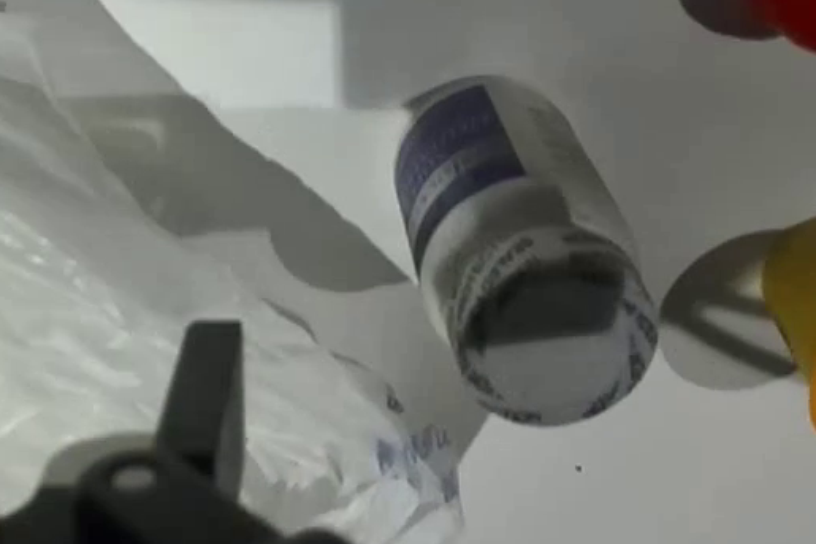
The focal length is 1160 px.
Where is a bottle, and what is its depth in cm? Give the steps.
Pixel: (534, 294)
Edge pixels: (418, 283), (620, 216)
Size in the image = √((620 - 418)² + (283 - 216)²) = 213 px
Real size ≈ 4.4 cm
Distance = focal length × real size / size in the image = 1160 × 4.4 / 213 = 24.0 cm
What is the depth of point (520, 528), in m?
0.366
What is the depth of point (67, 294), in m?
0.278
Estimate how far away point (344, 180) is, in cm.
30.2
